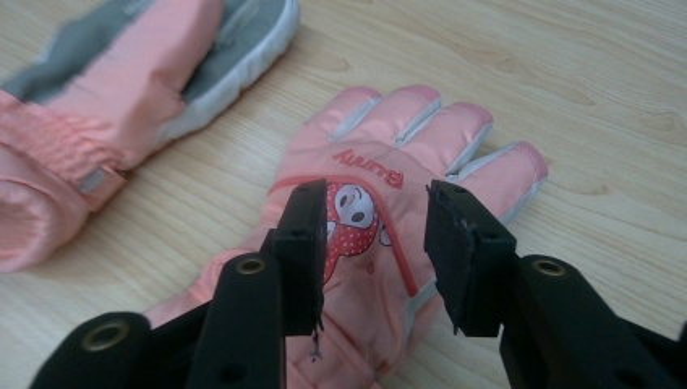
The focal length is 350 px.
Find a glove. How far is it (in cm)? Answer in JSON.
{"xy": [130, 86], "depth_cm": 15.5}
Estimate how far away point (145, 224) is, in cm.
17.5
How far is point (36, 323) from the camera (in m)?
0.155
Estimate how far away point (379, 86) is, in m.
0.220
